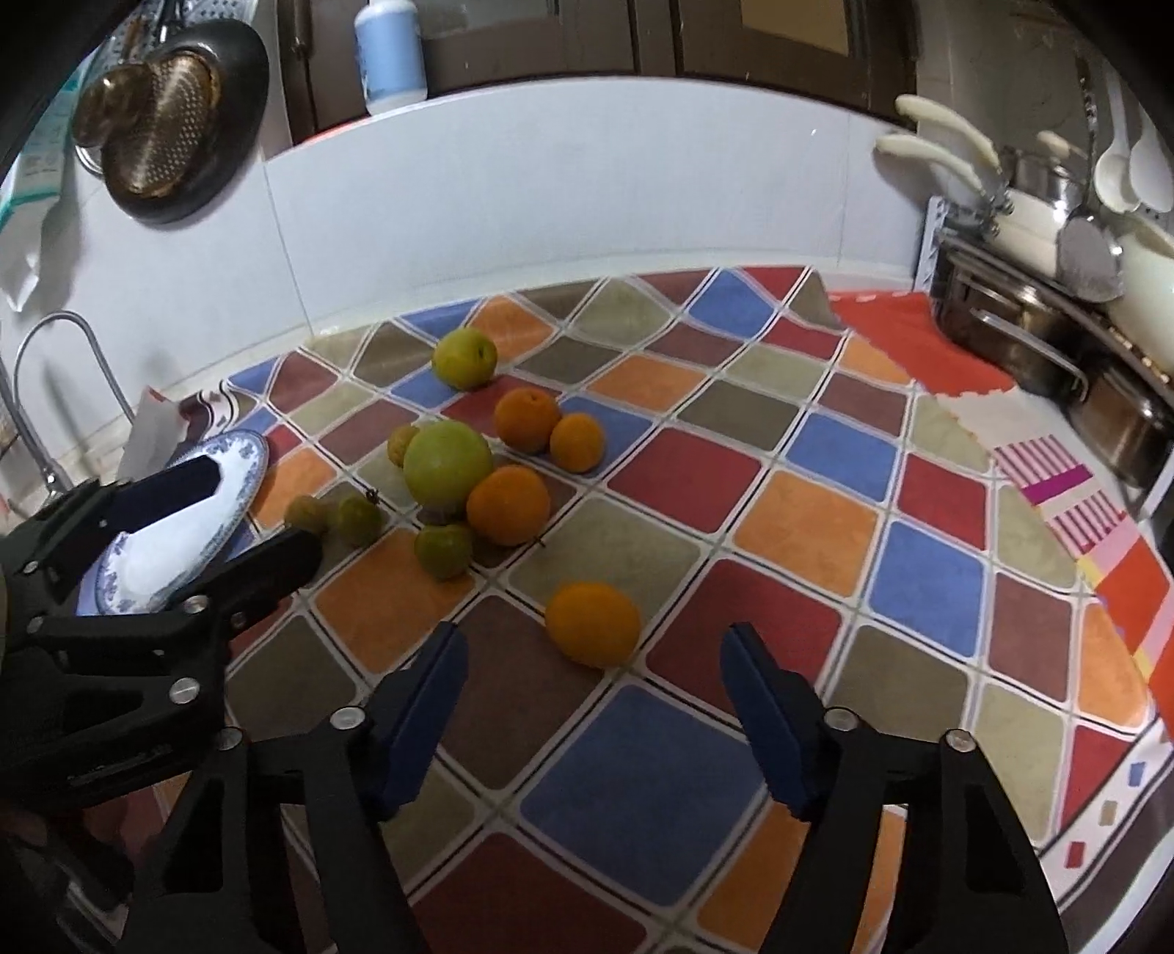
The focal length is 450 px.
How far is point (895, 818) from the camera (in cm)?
11.0
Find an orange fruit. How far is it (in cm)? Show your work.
Location: (506, 503)
Opposite edges: (488, 541), (533, 469)
Apparent size = sqrt((533 - 488)**2 + (541 - 469)**2) = 85 px
Real size ~ 3.9 cm
Distance = focal length * real size / apparent size = 450 * 3.9 / 85 = 20.6 cm
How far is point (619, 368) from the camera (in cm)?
34.0
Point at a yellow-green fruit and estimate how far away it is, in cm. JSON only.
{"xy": [464, 358], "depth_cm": 31.0}
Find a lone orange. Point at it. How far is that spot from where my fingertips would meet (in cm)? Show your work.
Where the fingertips would meet: pixel (597, 630), depth ~ 12.9 cm
Lone orange: pixel (592, 624), depth ~ 16.3 cm
Ahead = object depth - fingertip depth = 16.3 - 12.9 = 3.4 cm
Right of the fingertips ~ -0.1 cm
Down from the fingertips ~ 0.7 cm
Total distance = sqrt(ahead**2 + right**2 + down**2) = sqrt(3.4**2 + (-0.1)**2 + 0.7**2) = 3.5 cm
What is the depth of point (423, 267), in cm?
36.2
